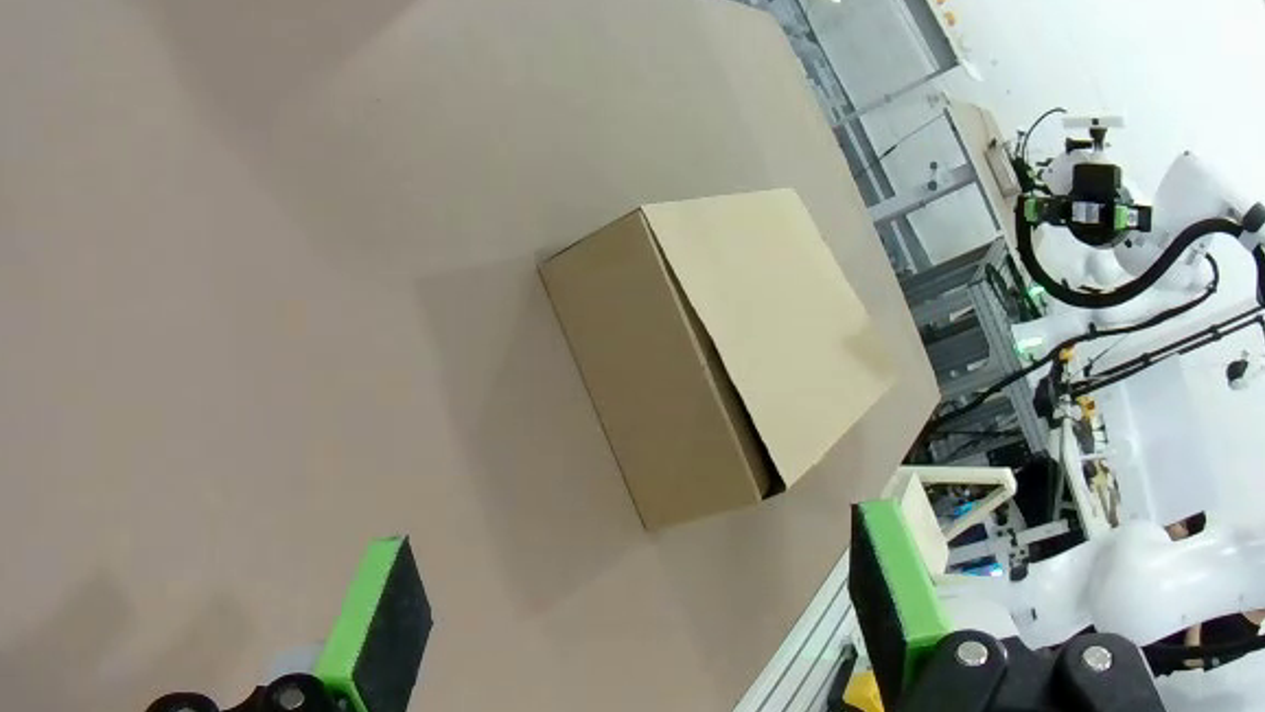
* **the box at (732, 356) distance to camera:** 0.450 m
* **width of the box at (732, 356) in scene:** 0.180 m
